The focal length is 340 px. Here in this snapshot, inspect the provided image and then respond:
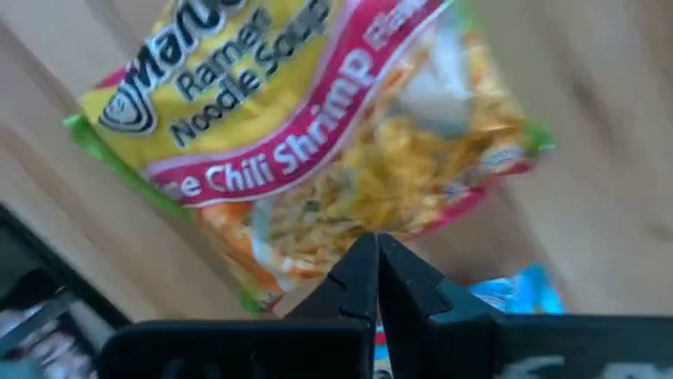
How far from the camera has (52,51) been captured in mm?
145

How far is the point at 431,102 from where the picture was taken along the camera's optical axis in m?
0.093

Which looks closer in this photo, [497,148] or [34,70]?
[497,148]

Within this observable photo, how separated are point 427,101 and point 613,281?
0.119m

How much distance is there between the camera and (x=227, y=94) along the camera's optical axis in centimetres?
10.4

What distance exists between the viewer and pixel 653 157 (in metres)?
0.118

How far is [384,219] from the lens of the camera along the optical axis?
110 millimetres

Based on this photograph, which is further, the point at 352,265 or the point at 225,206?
the point at 225,206

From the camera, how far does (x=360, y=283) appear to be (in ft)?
0.234

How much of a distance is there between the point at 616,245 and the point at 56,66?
0.246 meters

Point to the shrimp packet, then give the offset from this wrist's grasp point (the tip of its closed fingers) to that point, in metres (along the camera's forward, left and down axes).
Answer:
[314,137], offset (-0.008, 0.019, -0.034)

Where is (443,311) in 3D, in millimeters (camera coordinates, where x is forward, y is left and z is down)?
(61, -18, 22)

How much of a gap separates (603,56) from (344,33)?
8.5 cm

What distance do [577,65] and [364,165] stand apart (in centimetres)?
7.9

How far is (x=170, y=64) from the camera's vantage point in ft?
0.343

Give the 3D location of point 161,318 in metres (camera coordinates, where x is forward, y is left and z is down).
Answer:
(0.212, 0.113, 0.080)

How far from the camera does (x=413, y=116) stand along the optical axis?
0.312ft

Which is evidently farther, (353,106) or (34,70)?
(34,70)
